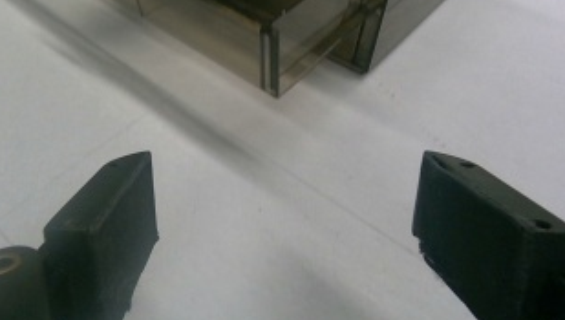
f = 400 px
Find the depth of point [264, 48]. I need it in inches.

Approx. 5.1 inches.

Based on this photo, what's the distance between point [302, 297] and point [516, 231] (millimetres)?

Approx. 80 millimetres.

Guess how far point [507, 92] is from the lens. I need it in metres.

Approx. 0.206 metres.

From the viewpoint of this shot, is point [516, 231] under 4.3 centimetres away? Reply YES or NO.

NO.

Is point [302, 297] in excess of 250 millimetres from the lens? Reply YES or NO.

NO.

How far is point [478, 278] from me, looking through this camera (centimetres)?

Approx. 8.1 centimetres.

